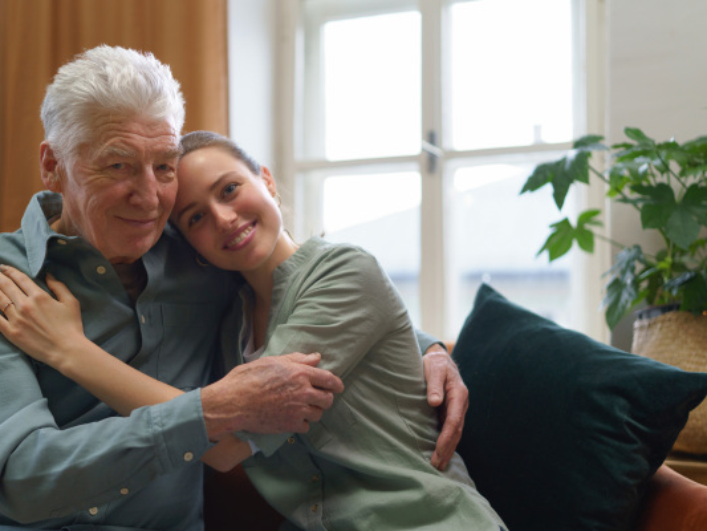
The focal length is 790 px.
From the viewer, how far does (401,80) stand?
2920 millimetres

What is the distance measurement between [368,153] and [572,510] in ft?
6.06

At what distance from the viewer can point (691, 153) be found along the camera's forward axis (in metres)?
1.91

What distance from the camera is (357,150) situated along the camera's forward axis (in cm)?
296

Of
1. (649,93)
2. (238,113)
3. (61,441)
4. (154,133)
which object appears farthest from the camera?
(238,113)

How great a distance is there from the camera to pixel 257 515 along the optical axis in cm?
178

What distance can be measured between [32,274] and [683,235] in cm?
136

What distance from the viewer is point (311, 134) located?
3.01m

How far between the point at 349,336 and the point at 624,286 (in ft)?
3.19

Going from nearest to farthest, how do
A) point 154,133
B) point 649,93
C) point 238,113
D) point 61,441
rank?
point 61,441 < point 154,133 < point 649,93 < point 238,113

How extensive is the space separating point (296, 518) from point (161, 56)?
176 centimetres

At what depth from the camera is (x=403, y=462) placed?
4.42 feet

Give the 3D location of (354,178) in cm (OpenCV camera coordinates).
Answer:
(0, -32, 295)

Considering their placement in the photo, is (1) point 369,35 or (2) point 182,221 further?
(1) point 369,35

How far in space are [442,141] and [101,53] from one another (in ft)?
5.20

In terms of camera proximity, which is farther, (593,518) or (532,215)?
(532,215)

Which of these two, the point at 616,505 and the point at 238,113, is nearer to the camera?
the point at 616,505

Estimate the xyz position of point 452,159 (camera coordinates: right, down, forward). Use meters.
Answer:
(0.35, -0.37, 2.78)

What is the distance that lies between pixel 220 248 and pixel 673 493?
0.88 m

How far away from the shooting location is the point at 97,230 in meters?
1.40

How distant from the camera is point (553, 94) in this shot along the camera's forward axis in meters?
2.74

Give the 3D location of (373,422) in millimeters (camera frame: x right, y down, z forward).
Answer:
(34, 272, 1366)

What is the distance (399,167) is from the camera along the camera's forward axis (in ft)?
9.40
